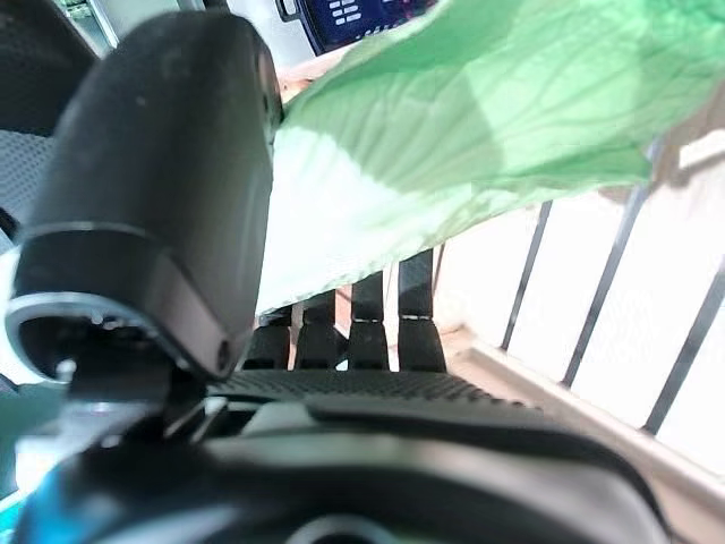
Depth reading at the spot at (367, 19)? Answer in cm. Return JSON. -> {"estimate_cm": 68}
